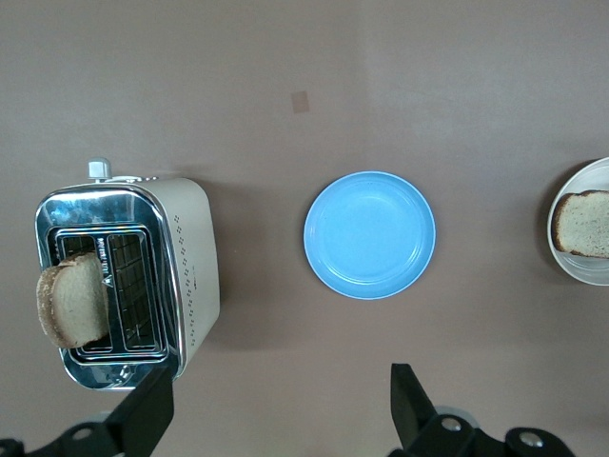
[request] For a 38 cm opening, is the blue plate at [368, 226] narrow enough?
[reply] Yes.
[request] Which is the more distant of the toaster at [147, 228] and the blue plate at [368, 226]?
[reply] blue plate
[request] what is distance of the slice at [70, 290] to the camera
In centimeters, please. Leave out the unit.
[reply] 39.3
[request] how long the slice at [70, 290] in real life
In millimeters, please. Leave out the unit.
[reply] 97
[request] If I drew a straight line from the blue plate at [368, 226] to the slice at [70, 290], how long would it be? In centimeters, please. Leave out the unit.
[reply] 39.8
